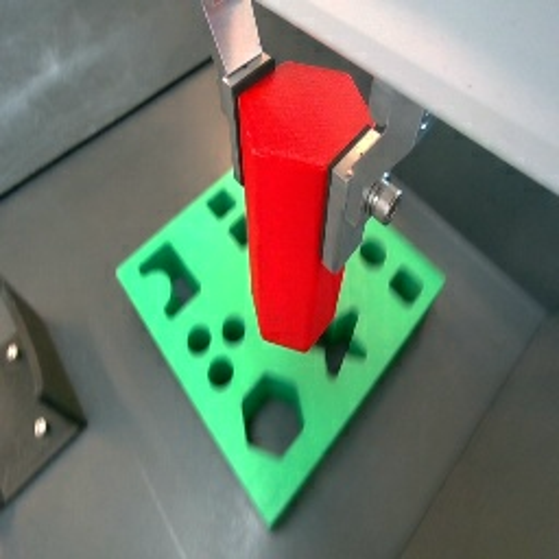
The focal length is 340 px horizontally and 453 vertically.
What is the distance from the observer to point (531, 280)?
357 mm

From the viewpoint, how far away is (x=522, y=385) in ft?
1.014

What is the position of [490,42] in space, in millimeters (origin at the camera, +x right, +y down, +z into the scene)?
(39, -32, 61)

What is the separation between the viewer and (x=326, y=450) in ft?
0.872

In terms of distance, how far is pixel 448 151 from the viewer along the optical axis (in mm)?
374

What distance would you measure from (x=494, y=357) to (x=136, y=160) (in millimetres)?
470

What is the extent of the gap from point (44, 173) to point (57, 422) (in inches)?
10.99

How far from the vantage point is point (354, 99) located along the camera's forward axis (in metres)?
0.127

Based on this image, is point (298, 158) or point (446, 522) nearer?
point (298, 158)

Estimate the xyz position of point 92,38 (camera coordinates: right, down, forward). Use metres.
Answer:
(-0.255, -0.256, 0.477)

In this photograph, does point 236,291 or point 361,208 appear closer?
point 361,208

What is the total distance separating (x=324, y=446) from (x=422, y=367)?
0.446 ft

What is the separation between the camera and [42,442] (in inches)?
12.29

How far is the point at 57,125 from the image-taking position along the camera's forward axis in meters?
0.467

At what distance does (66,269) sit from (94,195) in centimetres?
8.8

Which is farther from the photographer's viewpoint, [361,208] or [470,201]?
[470,201]

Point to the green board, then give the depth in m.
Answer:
[383,317], 0.308 m

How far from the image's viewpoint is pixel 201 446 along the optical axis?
12.32 inches
